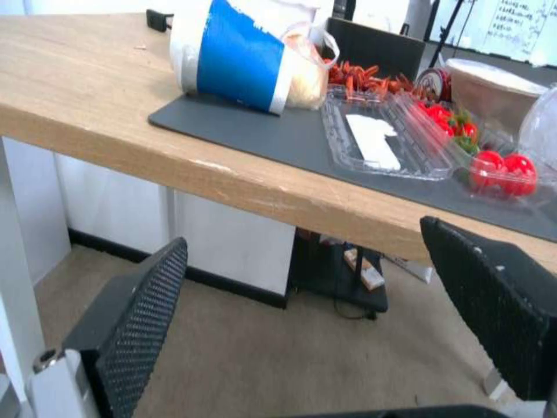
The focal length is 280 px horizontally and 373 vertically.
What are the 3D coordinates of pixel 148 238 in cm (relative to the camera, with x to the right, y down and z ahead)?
(-51.0, 7.3, 110.5)

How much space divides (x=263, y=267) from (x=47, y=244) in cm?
79.7

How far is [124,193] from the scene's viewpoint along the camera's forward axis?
104.0 cm

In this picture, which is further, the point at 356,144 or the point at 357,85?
the point at 357,85

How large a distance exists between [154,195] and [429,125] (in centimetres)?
95.6

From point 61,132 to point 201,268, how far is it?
3.041 feet

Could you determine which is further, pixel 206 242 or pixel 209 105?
pixel 206 242

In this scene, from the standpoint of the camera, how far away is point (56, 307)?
954 millimetres

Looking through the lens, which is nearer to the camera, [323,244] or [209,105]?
[209,105]

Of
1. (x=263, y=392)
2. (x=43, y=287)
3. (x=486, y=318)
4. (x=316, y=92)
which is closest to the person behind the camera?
(x=486, y=318)

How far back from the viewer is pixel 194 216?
103.0 cm

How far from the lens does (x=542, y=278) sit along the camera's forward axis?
0.078 meters

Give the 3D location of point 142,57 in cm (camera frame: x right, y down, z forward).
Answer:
(-19.1, -16.5, 39.2)

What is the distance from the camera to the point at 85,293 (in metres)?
1.013

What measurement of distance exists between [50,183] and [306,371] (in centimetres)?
102.2

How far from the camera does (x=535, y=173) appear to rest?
25.6 cm

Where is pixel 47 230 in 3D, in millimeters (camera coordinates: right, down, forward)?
(-838, 42, 1011)

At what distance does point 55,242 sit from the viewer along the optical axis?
3.481 ft

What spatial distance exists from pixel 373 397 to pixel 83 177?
1189 mm

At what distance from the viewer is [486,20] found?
2.086 metres

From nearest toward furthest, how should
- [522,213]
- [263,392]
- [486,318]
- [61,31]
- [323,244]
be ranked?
[486,318], [522,213], [61,31], [263,392], [323,244]

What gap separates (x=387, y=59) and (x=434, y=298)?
1016 millimetres

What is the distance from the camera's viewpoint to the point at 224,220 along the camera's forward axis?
101.7 cm
